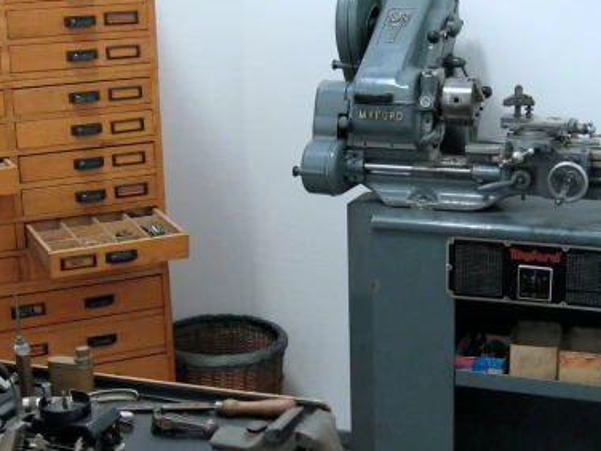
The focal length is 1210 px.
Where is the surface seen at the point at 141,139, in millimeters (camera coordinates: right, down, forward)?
(-433, -232, 3352)

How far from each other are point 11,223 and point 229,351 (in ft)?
2.83

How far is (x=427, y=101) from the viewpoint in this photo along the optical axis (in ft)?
9.39

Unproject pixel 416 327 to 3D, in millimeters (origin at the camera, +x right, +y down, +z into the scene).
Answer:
(285, 249, 2958)

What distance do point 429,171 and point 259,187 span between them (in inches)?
37.1

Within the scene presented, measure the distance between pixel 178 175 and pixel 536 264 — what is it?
1401 mm

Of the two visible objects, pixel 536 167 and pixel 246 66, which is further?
pixel 246 66

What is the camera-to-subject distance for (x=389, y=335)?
9.80 ft

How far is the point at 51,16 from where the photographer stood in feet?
10.5

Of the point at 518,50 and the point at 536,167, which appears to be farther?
the point at 518,50

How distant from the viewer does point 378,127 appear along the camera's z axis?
292 cm

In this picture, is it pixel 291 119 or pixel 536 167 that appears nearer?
pixel 536 167

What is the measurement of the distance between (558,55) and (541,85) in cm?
9

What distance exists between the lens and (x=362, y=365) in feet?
10.0

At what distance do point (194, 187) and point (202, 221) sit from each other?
111 millimetres

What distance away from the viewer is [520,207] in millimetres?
2977

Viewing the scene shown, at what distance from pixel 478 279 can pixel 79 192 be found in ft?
3.72

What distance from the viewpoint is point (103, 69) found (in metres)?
3.27

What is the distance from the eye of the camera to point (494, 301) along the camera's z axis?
2.89 metres

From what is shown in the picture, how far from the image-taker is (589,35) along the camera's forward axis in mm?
3235

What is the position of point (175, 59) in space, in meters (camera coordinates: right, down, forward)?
(-0.38, -0.50, 3.73)
